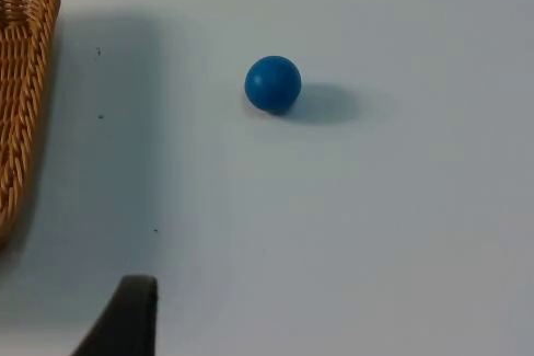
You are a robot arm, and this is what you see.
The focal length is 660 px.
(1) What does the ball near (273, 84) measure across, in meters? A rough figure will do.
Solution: 0.04 m
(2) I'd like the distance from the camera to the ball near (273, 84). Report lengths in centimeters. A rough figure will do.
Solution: 48 cm
